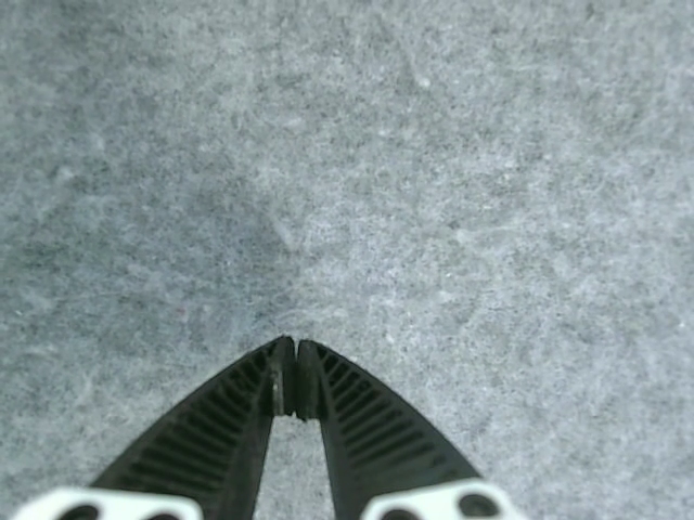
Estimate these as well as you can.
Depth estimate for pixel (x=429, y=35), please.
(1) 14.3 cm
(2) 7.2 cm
1
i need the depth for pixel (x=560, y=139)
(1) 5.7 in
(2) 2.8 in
1
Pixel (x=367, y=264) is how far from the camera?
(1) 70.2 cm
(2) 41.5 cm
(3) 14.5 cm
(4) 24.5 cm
3
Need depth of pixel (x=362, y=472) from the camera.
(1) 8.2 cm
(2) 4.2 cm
1
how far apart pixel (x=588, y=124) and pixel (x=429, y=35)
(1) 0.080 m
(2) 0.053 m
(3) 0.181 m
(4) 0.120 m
2
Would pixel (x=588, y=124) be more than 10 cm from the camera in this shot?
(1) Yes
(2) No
1
